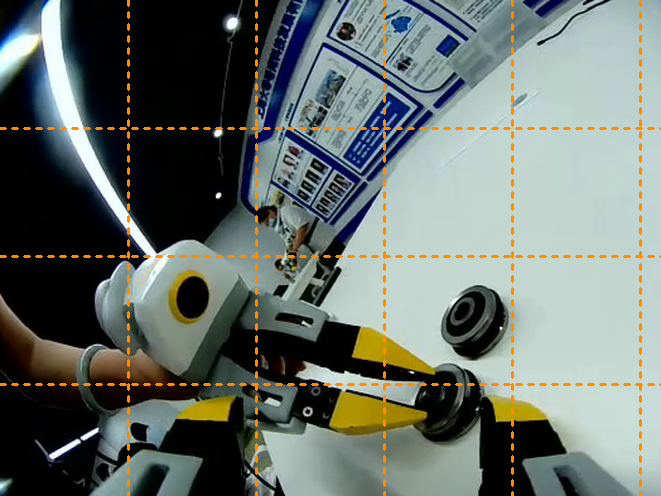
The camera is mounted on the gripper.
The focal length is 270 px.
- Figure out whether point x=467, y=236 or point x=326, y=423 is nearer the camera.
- Point x=326, y=423
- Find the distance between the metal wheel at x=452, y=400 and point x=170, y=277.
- 15.8 cm
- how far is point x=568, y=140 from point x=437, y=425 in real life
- 25.2 cm
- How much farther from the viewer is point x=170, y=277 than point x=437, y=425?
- 2.2 cm
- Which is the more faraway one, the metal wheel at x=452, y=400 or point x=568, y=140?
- Point x=568, y=140
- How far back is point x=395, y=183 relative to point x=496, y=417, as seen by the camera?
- 74.8 cm
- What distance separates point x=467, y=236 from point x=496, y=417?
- 18.0 cm
